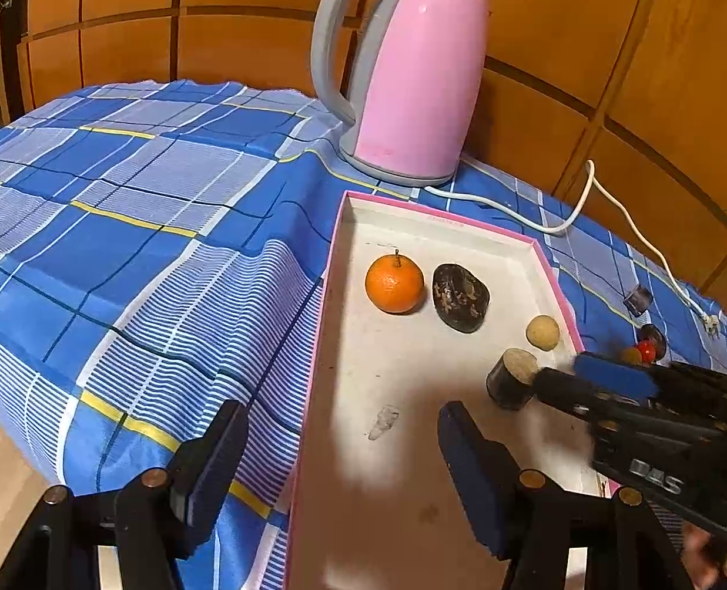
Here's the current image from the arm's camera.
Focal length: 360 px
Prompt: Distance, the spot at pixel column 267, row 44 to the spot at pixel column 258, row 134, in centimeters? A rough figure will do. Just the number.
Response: 26

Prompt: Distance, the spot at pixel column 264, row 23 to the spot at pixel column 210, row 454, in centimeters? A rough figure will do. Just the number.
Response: 66

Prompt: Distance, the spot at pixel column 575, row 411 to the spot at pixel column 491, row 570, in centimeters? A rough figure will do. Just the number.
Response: 10

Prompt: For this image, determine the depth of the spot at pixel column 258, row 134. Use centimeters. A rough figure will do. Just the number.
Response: 41

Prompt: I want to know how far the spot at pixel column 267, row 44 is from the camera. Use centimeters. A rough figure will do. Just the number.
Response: 50

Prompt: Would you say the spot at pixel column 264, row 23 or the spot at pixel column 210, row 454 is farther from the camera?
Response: spot at pixel column 264, row 23

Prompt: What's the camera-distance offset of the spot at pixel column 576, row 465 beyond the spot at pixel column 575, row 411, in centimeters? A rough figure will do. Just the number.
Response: 5

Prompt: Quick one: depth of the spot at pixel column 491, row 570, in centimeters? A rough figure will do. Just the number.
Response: 14

